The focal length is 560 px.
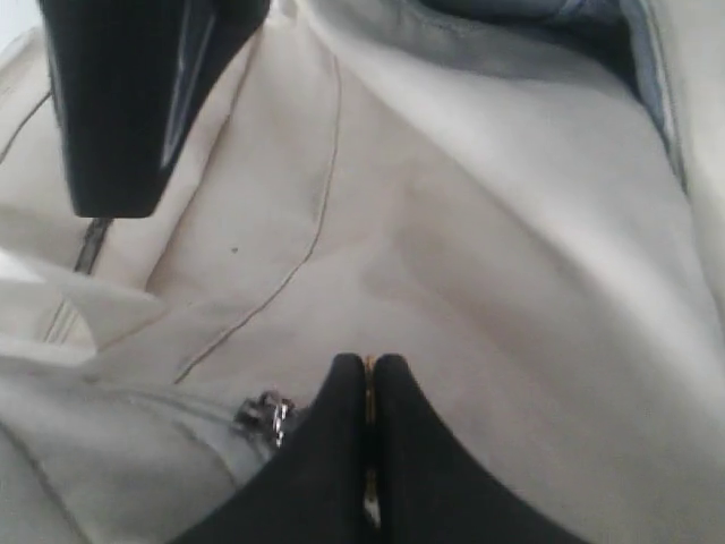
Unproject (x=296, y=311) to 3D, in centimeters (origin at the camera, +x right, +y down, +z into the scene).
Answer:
(-3.1, 3.0, 26.3)

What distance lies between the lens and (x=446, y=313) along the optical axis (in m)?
0.258

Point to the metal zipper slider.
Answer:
(266, 414)

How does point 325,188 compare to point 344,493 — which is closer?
point 344,493

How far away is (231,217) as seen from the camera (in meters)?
0.293

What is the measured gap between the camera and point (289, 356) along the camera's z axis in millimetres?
245

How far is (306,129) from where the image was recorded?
0.311 meters

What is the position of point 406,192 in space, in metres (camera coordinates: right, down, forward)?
(0.024, -0.029, 0.292)

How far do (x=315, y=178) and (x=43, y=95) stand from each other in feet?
0.513

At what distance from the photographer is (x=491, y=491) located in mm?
70

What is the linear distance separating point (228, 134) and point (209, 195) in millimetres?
38

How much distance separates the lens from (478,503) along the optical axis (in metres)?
0.067

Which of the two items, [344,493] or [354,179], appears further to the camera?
[354,179]

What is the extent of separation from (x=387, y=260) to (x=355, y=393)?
0.181 m

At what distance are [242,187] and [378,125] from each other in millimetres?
82

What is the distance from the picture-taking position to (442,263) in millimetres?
270

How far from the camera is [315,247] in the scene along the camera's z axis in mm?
284
